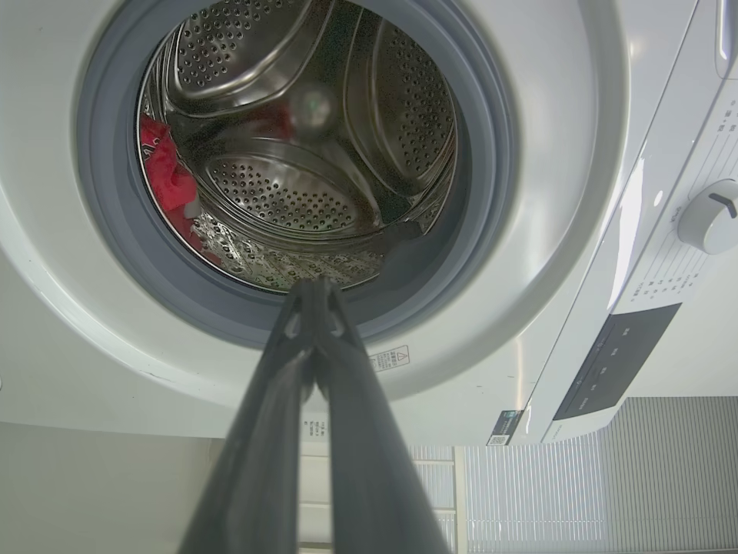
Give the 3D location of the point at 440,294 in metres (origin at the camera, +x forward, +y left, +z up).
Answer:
(0.357, -0.065, -0.016)

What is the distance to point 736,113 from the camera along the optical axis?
10.94 inches

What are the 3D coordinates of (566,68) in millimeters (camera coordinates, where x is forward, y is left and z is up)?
(260, -132, 141)

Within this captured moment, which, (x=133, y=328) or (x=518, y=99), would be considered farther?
(x=133, y=328)

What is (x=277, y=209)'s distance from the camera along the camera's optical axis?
71.7 centimetres

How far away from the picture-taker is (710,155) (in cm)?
29.3

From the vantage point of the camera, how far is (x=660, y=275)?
0.354 meters

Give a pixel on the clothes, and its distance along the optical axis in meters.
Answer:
(166, 173), 0.411 meters

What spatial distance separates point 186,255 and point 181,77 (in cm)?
38.7

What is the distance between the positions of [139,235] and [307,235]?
44.5cm

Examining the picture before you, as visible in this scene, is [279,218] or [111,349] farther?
[279,218]

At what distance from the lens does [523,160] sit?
0.294 meters

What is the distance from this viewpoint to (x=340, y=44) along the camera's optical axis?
57.2 cm

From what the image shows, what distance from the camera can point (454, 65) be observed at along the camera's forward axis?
0.249 m

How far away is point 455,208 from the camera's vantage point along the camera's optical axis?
1.043 ft

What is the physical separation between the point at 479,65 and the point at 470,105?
0.080 feet

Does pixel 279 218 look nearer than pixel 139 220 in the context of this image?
No

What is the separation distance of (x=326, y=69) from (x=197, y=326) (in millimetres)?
462
